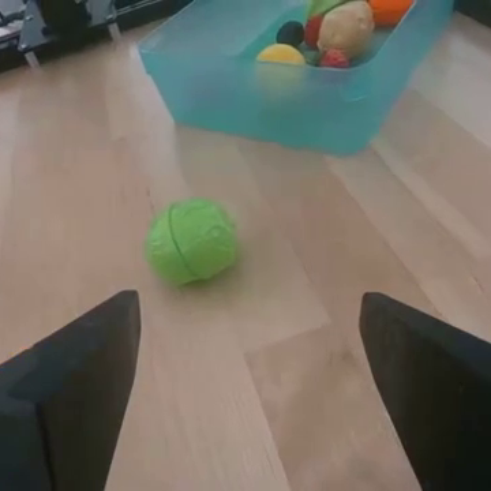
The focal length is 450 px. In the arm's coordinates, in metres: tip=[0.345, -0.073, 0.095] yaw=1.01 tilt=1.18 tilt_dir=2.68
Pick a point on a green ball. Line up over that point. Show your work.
Green ball: pixel (192, 242)
Going straight down, the gripper lands at: (298, 469)
Gap right in the picture ≈ -0.039 m
Gap up in the picture ≈ 0.105 m
Picture right, in the arm's axes = (cos(yaw), sin(yaw)) = (cos(1.01), sin(1.01)) = (0.532, 0.847)
Picture up, in the arm's axes = (-sin(yaw), cos(yaw)) = (-0.847, 0.532)
Move = gap right · picture right + gap up · picture up = -0.039 · (0.532, 0.847) + 0.105 · (-0.847, 0.532) = (-0.110, 0.023) m
Target = tip + move = (0.345, -0.073) + (-0.110, 0.023) = (0.235, -0.050) m
Distance to move = √((-0.110)² + 0.023²) = 0.112 m
Lined up to begin with (within 0.02 m)? 0.112 ≥ 0.02, so no
